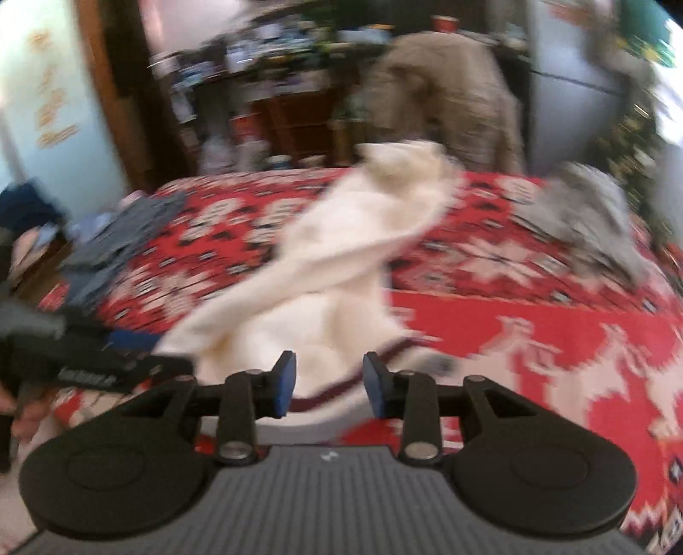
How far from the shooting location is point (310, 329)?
0.840ft

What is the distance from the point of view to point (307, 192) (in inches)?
20.28

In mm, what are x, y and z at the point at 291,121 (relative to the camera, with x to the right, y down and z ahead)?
(-232, -981, 1770)

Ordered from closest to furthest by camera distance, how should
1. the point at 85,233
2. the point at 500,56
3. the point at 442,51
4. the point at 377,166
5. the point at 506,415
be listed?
1. the point at 506,415
2. the point at 377,166
3. the point at 442,51
4. the point at 500,56
5. the point at 85,233

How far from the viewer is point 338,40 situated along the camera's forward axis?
1.313 meters

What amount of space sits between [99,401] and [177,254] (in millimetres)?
253

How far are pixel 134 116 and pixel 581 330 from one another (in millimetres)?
3391

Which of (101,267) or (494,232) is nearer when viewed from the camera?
(494,232)

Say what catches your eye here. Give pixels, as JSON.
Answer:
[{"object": "sweater", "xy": [342, 265]}]

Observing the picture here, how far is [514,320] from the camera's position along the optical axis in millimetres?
251

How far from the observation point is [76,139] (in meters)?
1.203

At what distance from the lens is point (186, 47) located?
184.7 centimetres

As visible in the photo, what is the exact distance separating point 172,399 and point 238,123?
2343 mm

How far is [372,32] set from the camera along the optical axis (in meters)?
1.180

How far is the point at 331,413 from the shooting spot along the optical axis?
198 millimetres

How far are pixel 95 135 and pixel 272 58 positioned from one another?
114.7cm

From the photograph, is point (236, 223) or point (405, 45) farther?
point (405, 45)

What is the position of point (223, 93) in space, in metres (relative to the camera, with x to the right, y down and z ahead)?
(-0.868, -1.528, 2.151)
